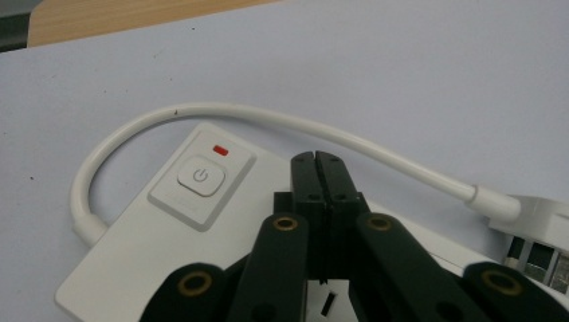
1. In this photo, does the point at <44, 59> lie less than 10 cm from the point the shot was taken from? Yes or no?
No
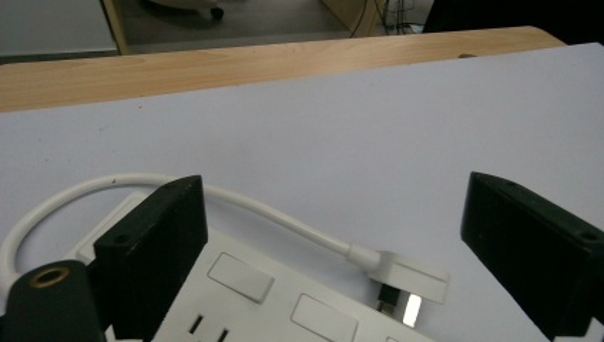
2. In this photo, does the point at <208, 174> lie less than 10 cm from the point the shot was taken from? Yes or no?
No
